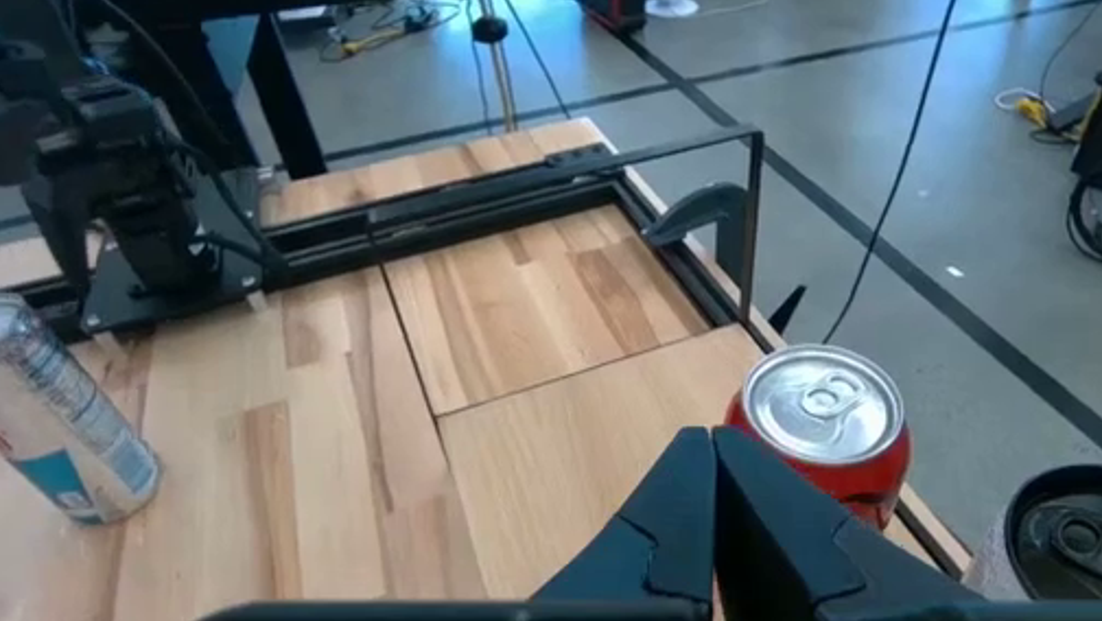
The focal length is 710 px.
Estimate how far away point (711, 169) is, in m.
2.397
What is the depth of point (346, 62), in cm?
328.1
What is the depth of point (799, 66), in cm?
307.1
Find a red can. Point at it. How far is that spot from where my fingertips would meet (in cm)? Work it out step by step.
Where the fingertips would meet: at (718, 452), depth: about 10.9 cm
Red can: at (823, 429), depth: about 23.4 cm
Ahead = object depth - fingertip depth = 23.4 - 10.9 = 12.5 cm
Right of the fingertips: about 4.7 cm
Down from the fingertips: about 1.4 cm
Straight-line distance = sqrt(ahead^2 + right^2 + down^2) = sqrt(12.5^2 + 4.7^2 + 1.4^2) = 13.4 cm
